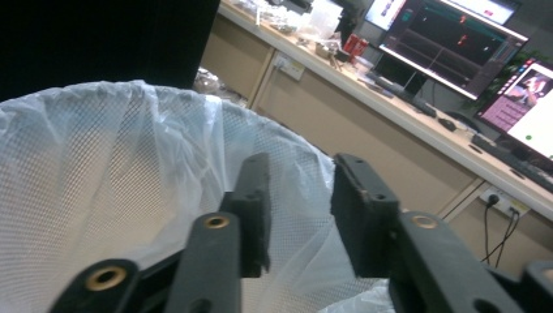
The z-distance from the camera to point (193, 24) is 110.9cm.
From the lens, point (157, 167) is about 24.2cm away.
The distance from the camera to point (493, 154) is 133.9cm.
Seen from the camera, point (518, 243) lies further off than point (124, 171) by about 101.7cm.
Of point (459, 228) and point (74, 240), the one farther from the camera is point (459, 228).
From point (157, 167) to point (74, 240) it is 8.7cm.
